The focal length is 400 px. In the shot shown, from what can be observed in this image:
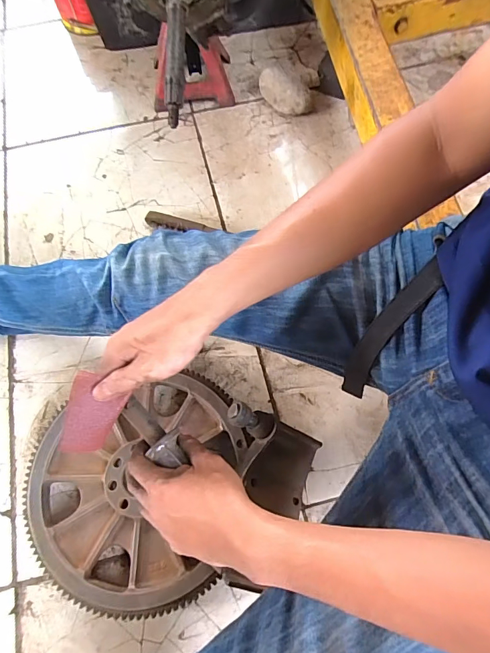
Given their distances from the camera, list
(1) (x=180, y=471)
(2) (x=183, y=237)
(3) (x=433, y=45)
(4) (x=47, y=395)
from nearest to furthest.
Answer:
1. (1) (x=180, y=471)
2. (2) (x=183, y=237)
3. (4) (x=47, y=395)
4. (3) (x=433, y=45)

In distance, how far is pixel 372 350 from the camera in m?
0.401

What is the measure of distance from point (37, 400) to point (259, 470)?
1.220 feet

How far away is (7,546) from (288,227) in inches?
23.00

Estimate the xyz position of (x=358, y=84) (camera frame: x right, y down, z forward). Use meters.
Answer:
(0.188, -0.401, 0.657)

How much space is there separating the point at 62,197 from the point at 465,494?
0.803m

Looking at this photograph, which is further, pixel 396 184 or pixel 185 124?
pixel 185 124

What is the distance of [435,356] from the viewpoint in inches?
13.47

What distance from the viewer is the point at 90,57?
92.5 centimetres

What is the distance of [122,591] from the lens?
495mm

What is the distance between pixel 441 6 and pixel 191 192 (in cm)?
57.5

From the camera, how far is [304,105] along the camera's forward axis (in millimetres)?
820

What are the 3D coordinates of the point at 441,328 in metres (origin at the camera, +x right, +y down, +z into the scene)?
(0.171, 0.002, 0.344)

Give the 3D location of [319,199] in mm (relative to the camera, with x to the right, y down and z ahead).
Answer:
(59, -101, 313)

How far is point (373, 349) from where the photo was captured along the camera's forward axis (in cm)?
40.0

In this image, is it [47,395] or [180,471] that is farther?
[47,395]

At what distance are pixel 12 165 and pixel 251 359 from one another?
63.3cm

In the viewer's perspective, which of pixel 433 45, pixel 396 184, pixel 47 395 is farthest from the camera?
pixel 433 45

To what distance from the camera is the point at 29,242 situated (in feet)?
2.421

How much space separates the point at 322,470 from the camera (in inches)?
23.18

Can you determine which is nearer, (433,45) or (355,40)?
(355,40)

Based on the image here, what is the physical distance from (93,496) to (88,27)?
1008 millimetres

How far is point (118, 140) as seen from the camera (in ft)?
2.715
